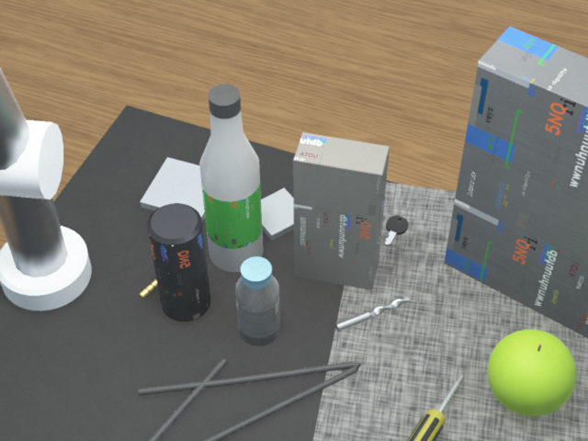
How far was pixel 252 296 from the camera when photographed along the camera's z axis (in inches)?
38.71

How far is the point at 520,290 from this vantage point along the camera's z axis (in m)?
1.059

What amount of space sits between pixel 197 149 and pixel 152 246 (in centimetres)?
27.2

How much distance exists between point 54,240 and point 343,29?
1779 mm

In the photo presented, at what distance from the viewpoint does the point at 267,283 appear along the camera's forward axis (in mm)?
979

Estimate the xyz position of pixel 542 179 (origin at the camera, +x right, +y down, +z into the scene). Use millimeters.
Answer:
(230, -38, 937)

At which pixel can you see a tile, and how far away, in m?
(175, 186), 1.174 m

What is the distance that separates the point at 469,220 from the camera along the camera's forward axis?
103.6 cm

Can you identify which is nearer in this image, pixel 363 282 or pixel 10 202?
pixel 10 202

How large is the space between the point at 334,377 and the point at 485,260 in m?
0.204

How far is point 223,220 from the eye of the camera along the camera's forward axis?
1.040 metres

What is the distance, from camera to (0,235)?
2.231 m

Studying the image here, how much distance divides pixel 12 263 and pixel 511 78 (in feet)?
1.794

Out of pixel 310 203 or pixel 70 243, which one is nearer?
pixel 310 203

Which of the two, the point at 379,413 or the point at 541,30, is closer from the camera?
the point at 379,413

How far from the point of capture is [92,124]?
245.9 cm

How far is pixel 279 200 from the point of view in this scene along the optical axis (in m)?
1.160

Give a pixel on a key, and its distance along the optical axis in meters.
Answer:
(395,227), 1.139 meters

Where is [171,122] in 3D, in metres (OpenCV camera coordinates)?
(-0.152, -0.121, 1.257)
